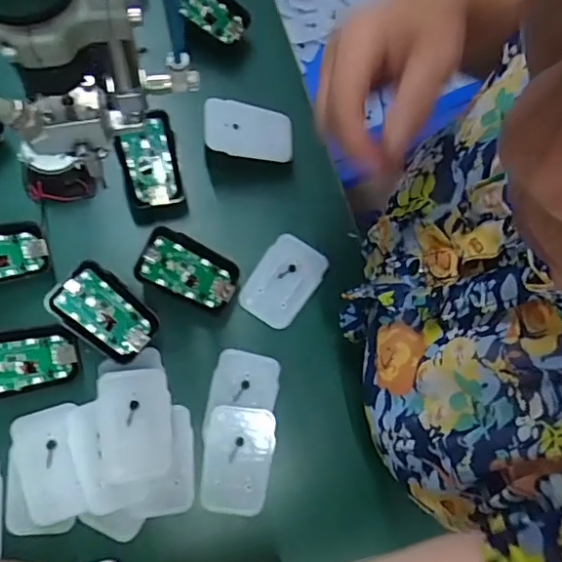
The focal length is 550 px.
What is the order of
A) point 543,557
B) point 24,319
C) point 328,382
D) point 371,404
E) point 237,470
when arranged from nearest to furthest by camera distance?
point 543,557 < point 371,404 < point 237,470 < point 24,319 < point 328,382

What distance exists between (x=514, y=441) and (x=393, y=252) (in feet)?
0.471

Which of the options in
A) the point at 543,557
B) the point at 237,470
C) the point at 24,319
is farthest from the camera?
the point at 24,319

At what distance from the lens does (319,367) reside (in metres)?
0.505

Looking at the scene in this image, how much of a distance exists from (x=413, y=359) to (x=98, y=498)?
0.717 ft

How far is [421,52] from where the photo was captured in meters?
0.270

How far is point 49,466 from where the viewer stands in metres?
0.361

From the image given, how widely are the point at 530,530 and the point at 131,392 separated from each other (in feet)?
0.844

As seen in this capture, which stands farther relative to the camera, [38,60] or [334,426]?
[334,426]

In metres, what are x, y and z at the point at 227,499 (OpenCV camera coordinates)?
(-0.036, 0.146, 0.371)

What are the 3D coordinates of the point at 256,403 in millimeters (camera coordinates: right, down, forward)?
(-18, 88, 397)

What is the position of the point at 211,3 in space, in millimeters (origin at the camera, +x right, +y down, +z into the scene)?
(-59, -233, 464)

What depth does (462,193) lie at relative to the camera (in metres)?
0.308

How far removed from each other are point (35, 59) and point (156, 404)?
0.243 metres

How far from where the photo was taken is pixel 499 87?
304 millimetres

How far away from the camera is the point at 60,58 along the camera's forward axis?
18.7cm

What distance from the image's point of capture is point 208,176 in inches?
17.31

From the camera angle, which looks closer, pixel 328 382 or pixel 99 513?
pixel 99 513

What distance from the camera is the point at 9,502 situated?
35.8cm

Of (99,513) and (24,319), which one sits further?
(24,319)

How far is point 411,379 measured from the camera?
299mm

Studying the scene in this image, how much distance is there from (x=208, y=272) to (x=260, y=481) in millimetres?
150

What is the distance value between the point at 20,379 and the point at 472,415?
0.279m
